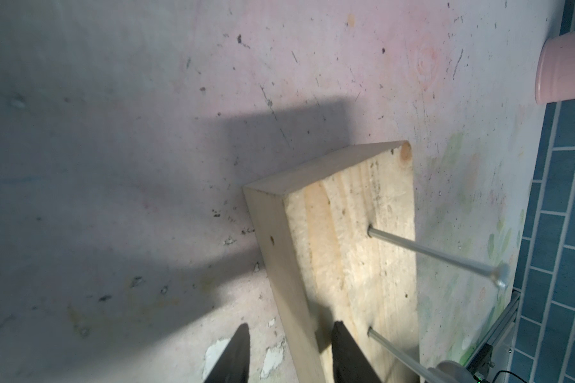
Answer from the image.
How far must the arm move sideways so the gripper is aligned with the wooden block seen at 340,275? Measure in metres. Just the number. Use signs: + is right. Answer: +0.022
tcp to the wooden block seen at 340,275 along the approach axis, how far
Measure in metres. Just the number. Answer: 0.008
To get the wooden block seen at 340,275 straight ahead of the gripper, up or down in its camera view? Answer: up
